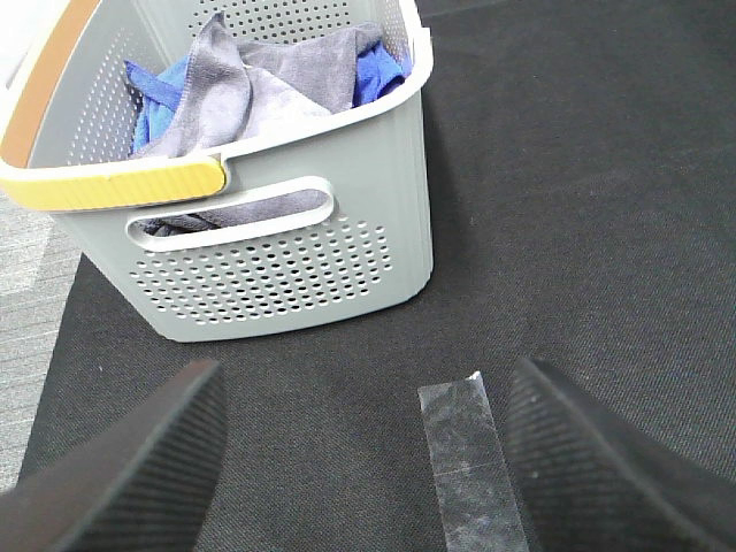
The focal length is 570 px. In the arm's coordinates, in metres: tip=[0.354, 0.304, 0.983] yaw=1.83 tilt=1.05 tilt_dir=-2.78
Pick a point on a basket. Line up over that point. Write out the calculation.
Basket: pixel (286, 276)
Where the gripper would land: below the image
Gap right in the image: about -0.082 m
Gap up in the image: about 0.179 m
Image right, in the arm's axes = (cos(yaw), sin(yaw)) = (cos(1.83), sin(1.83)) = (-0.256, 0.967)
Image up, in the arm's axes = (-sin(yaw), cos(yaw)) = (-0.967, -0.256)
Move = gap right * image right + gap up * image up = -0.082 * (-0.256, 0.967) + 0.179 * (-0.967, -0.256) = (-0.152, -0.125) m
New position = tip + move = (0.354, 0.304) + (-0.152, -0.125) = (0.202, 0.179) m
Distance to move = sqrt((-0.152)^2 + (-0.125)^2) = 0.197 m
Lined up before the move (within 0.02 m)? 0.197 >= 0.02, so no
